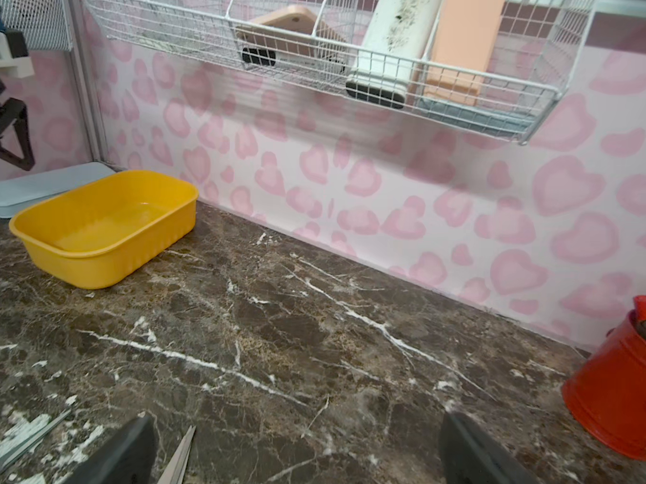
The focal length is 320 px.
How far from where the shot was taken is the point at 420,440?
1.073 ft

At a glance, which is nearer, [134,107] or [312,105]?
[312,105]

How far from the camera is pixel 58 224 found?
1.457 feet

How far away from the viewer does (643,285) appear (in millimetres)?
465

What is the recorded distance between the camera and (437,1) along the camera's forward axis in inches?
13.30

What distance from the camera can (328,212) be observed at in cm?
58.8

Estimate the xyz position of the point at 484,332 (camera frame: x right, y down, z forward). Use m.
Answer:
(0.226, 0.121, 0.476)

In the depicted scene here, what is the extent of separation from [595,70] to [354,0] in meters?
0.29

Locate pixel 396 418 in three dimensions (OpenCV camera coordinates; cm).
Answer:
(7.5, 17.4, 34.1)

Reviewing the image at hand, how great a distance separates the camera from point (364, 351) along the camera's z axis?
0.41 meters

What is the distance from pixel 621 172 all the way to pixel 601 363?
217 millimetres

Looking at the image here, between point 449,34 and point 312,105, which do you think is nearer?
point 449,34

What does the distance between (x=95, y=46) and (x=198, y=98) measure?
27.3 centimetres

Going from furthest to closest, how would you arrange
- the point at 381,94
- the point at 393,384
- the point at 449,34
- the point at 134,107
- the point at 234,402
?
1. the point at 134,107
2. the point at 393,384
3. the point at 381,94
4. the point at 234,402
5. the point at 449,34

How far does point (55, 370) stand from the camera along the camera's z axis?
0.994 feet

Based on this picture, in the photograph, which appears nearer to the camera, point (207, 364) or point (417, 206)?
point (207, 364)

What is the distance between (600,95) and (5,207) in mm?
847

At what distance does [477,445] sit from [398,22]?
369 millimetres

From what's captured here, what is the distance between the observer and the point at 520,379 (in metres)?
0.42

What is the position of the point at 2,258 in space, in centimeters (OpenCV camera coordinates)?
(-46.3, 2.1, 41.5)

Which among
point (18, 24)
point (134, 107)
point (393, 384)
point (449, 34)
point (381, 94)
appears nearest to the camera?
point (449, 34)

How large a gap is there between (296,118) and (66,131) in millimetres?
537

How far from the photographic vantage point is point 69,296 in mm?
385
